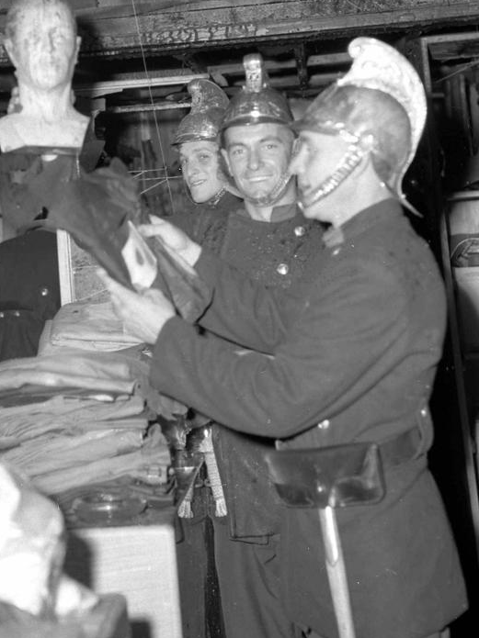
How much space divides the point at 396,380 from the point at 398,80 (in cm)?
65

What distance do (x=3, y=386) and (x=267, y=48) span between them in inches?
89.1

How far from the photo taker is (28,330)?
4725 mm

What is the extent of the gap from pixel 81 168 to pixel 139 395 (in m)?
0.55

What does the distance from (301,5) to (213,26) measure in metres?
0.34

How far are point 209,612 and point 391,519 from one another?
87 centimetres

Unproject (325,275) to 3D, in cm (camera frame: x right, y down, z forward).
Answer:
(18, -9, 200)

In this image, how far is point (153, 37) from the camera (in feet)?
11.7

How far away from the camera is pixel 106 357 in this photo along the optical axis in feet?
7.82

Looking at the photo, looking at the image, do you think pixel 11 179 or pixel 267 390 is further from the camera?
pixel 11 179

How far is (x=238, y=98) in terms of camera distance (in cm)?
296

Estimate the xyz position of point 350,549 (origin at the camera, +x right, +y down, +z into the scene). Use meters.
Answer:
(0.24, 0.49, 2.05)

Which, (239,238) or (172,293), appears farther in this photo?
(239,238)

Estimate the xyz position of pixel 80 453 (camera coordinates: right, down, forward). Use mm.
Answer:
(-373, 315, 2226)

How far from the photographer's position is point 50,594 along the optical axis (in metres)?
1.19

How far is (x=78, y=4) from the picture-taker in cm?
370

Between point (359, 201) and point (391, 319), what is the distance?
305 mm

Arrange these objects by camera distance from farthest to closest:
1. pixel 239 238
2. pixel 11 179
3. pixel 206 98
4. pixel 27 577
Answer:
1. pixel 11 179
2. pixel 206 98
3. pixel 239 238
4. pixel 27 577

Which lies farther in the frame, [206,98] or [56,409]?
[206,98]

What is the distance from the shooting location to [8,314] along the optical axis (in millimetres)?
4749

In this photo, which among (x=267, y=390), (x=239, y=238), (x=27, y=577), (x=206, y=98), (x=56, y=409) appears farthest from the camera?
(x=206, y=98)

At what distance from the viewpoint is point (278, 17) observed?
11.8ft

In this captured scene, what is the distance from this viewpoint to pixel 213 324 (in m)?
2.32
